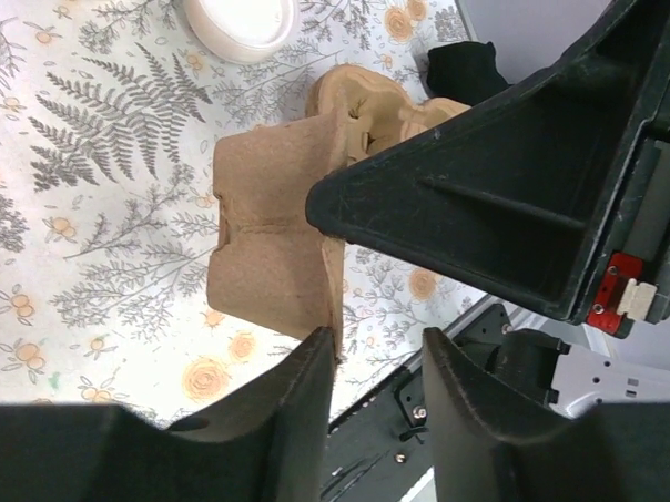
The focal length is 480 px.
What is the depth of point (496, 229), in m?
0.133
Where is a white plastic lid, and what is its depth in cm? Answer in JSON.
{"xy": [242, 28], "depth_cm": 39.9}
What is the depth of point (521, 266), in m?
0.132
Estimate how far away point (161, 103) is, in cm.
39.8
